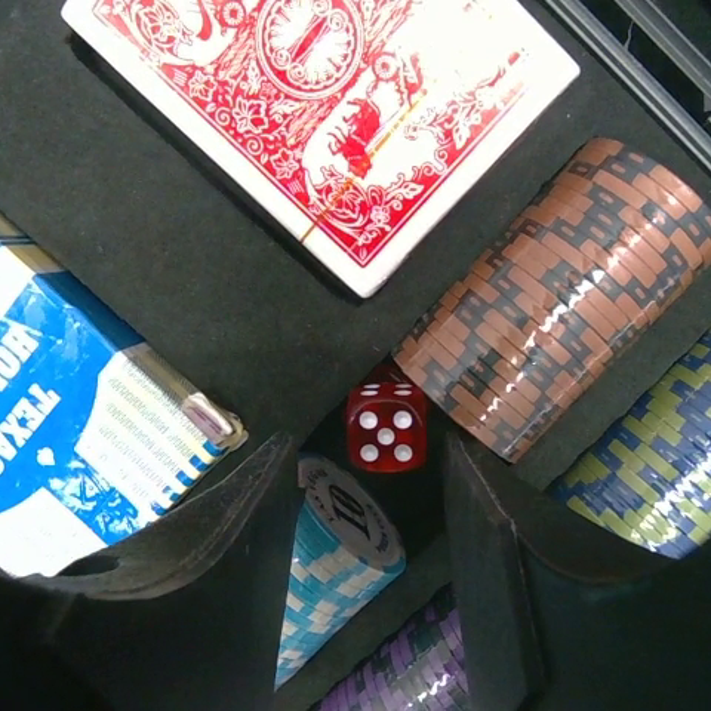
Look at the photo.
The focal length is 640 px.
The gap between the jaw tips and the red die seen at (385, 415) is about 0.4 inches.
